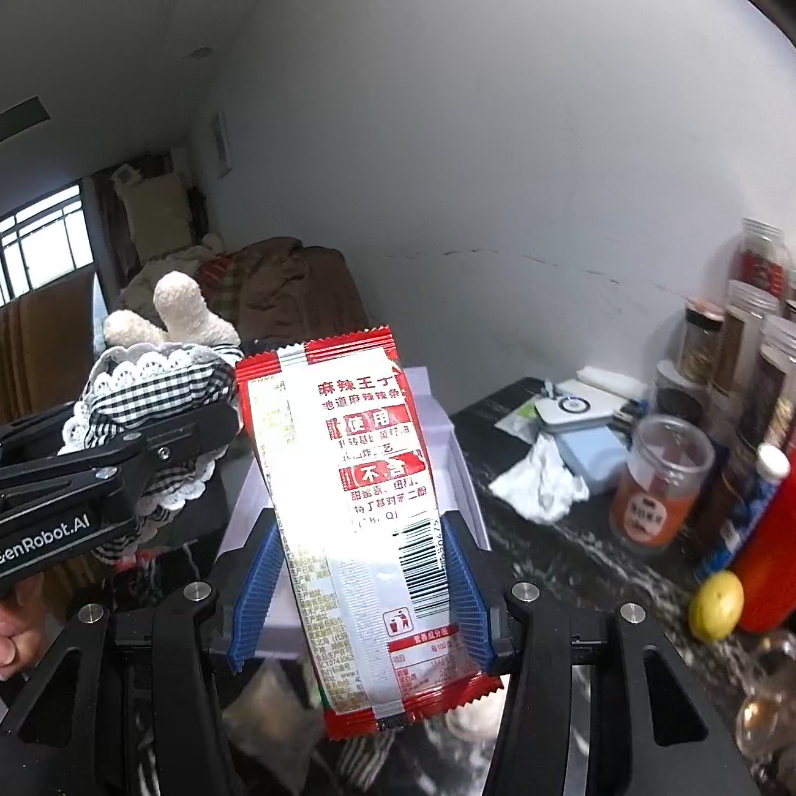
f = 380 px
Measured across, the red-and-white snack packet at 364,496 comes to 2 inches.
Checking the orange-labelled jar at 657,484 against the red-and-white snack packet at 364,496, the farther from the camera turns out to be the orange-labelled jar.
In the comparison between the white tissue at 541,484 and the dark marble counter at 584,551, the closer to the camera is the dark marble counter.
